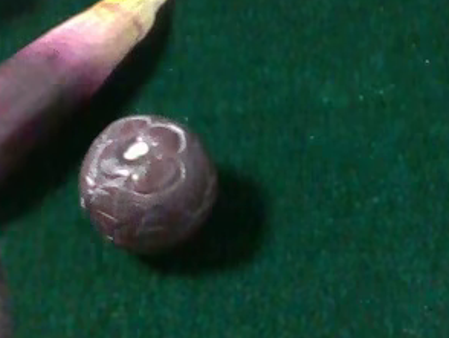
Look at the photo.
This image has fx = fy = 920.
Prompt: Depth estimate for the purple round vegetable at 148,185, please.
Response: 15.1 inches

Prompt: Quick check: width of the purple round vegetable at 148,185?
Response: 2.3 inches

